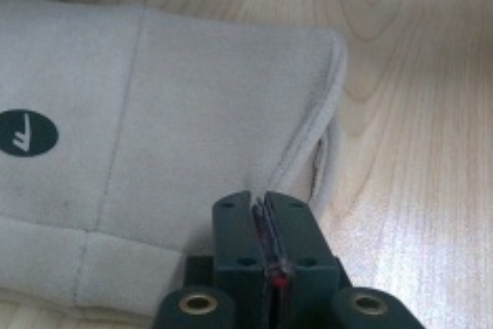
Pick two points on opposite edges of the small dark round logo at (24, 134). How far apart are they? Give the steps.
Physical size ~ 1.2 cm
Opposite edges: (24, 110), (24, 156)
Size in pixels = 156 - 110 = 46 px
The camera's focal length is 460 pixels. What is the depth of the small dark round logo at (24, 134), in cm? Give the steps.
Depth = focal length * physical size / size in pixels = 460 * 1.2 / 46 = 12.0 cm
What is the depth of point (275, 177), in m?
0.114
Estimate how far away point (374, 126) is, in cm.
14.7
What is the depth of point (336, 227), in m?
0.129
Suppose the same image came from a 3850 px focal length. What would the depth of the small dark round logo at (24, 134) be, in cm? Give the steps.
Depth = focal length * physical size / size in pixels = 3850 * 1.2 / 46 = 100.4 cm
